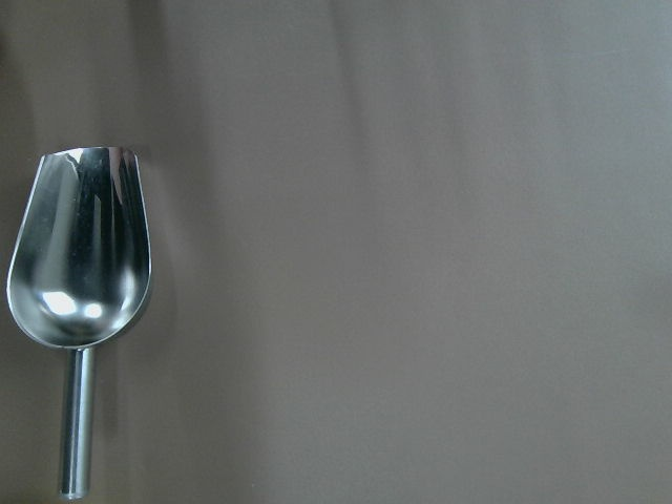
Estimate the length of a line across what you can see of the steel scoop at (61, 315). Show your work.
Physical size ~ 8.0 cm
Opposite edges: (7, 301), (121, 331)
Size in the image = sqrt((121 - 7)**2 + (331 - 301)**2) = 118 px
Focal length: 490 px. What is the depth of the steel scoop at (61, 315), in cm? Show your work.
Distance from the camera = focal length * physical size / size in the image = 490 * 8.0 / 118 = 33.2 cm
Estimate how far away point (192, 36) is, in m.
0.37
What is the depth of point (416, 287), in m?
0.36
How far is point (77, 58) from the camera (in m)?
0.37
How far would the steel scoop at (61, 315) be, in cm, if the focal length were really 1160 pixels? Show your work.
Distance from the camera = focal length * physical size / size in the image = 1160 * 8.0 / 118 = 78.6 cm
